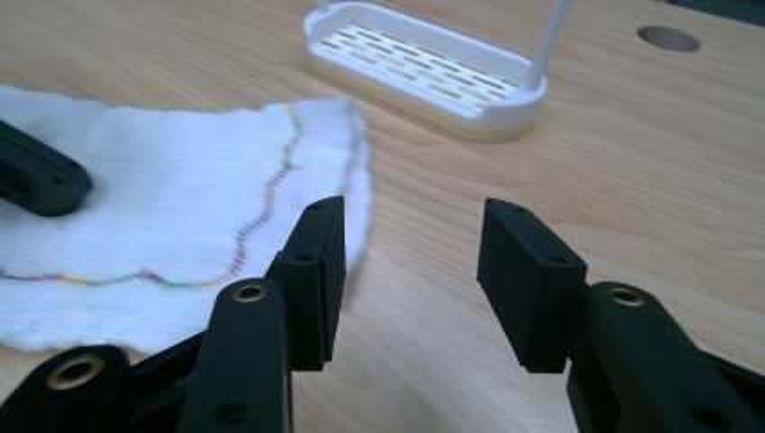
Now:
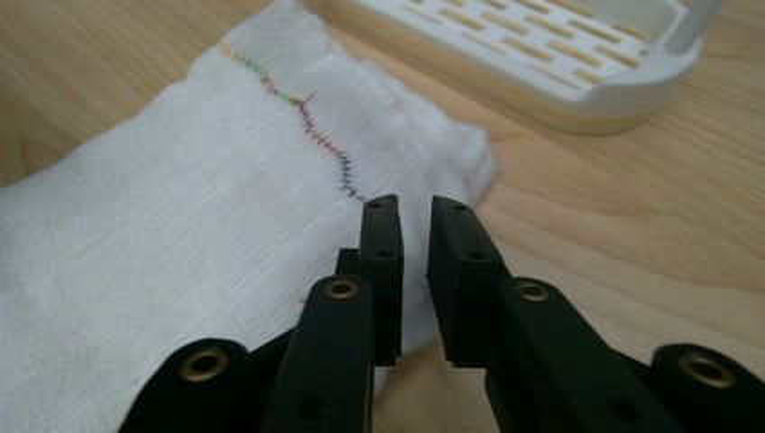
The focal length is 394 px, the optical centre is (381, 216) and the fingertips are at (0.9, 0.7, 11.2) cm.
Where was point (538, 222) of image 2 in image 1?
[453, 190]
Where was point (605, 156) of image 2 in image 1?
[497, 154]
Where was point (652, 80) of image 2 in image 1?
[517, 103]
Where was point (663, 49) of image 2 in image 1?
[524, 89]
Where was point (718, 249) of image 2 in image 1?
[566, 204]
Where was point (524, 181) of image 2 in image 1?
[445, 168]
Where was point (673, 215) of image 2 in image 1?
[539, 186]
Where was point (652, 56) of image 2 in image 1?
[518, 93]
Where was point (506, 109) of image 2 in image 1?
[433, 128]
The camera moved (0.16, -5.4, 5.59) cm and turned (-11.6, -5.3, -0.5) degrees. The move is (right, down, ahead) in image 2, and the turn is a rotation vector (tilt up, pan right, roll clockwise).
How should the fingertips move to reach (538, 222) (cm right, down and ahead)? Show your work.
In image 1: (453, 190)
Lens distortion: small
Without the rotation = (453, 190) rotated by (11.6, 5.3, 0.5) degrees = (495, 107)
Parallax in y = 107 - 222 = -115 px
Pixels from centre = 107 - 216 = -109 px
Depth = (focal length * move down - pixels from centre * move ahead) / parallax = (394 * (-5.4) - (-109) * 5.59) / (-115) = (-2127.6 - (-609.31)) / (-115) = -1518.29 / (-115) = 13.2 cm
Right of the camera = (x - centre x) * depth / focal length = (538 - 381) * 13.2 / 394 = 5.3 cm
Down from the camera = (y - centre y) * depth / focal length = (222 - 216) * 13.2 / 394 = 0.2 cm
From the fingertips = (right, down, depth) - fingertips = (5.3, 0.2, 13.2) - (0.9, 0.7, 11.2) = (4.4, -0.5, 2.0) cm
Between the fingers? no
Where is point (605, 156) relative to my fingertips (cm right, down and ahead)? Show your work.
In image 1: (497, 154)
Lens distortion: small
Without the rotation = (497, 154) rotated by (11.6, 5.3, 0.5) degrees = (547, 66)
Parallax in y = 66 - 156 = -90 px
Pixels from centre = 66 - 216 = -150 px
Depth = (focal length * move down - pixels from centre * move ahead) / parallax = (394 * (-5.4) - (-150) * 5.59) / (-90) = (-2127.6 - (-838.5)) / (-90) = -1289.1 / (-90) = 14.3 cm
Right of the camera = (x - centre x) * depth / focal length = (605 - 381) * 14.3 / 394 = 8.1 cm
Down from the camera = (y - centre y) * depth / focal length = (156 - 216) * 14.3 / 394 = -2.2 cm
From the fingertips = (right, down, depth) - fingertips = (8.1, -2.2, 14.3) - (0.9, 0.7, 11.2) = (7.2, -2.9, 3.1) cm
Between the fingers? no
